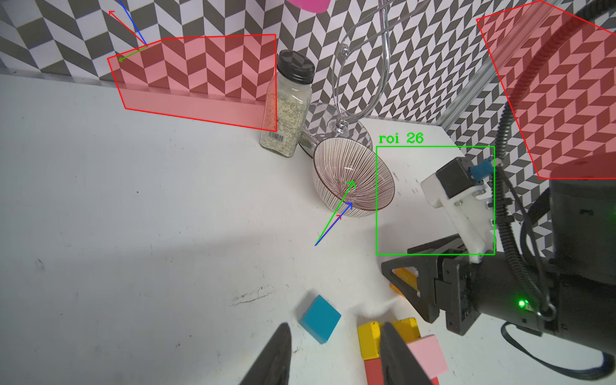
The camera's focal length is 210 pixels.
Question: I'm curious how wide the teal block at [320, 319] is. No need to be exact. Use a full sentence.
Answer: The estimated width of the teal block at [320, 319] is 3 cm.

